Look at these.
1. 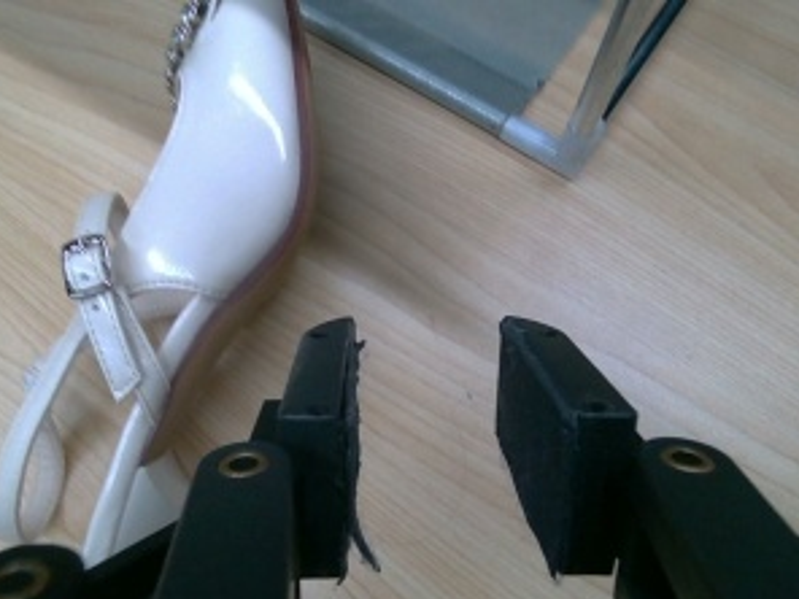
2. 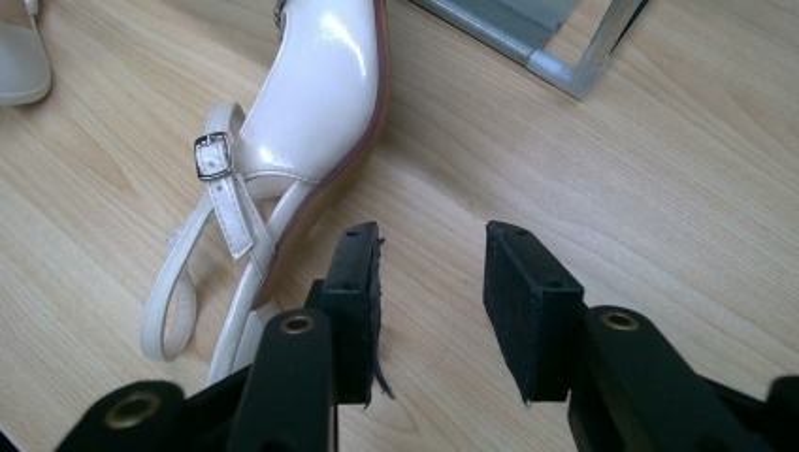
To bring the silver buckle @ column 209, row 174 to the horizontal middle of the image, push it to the right.
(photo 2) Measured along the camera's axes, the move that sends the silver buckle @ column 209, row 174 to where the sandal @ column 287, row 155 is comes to 0.9 inches to the right, 0.3 inches up and 0.5 inches forward.
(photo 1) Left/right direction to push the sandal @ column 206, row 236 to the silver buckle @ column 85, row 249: left.
